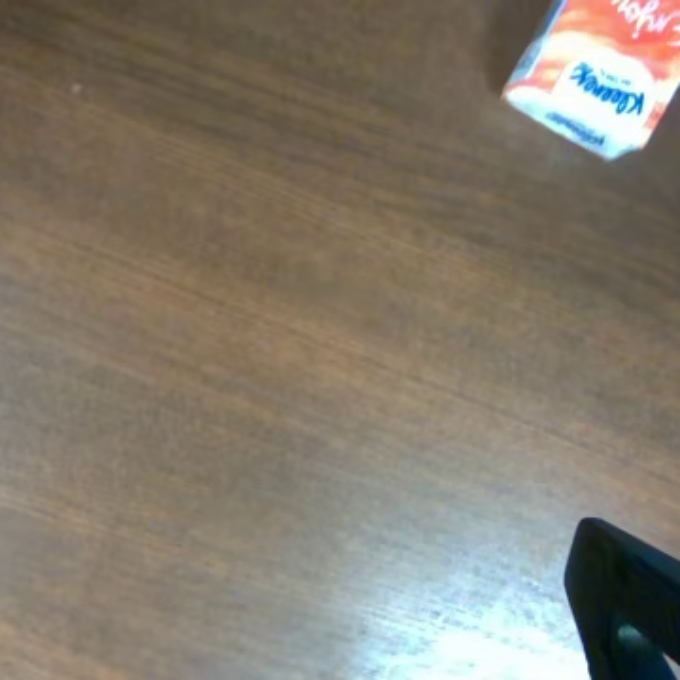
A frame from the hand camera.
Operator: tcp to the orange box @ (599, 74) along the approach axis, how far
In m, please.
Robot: About 0.179 m.
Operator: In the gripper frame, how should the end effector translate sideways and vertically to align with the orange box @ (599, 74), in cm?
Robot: Right by 12.3 cm; up by 6.2 cm.
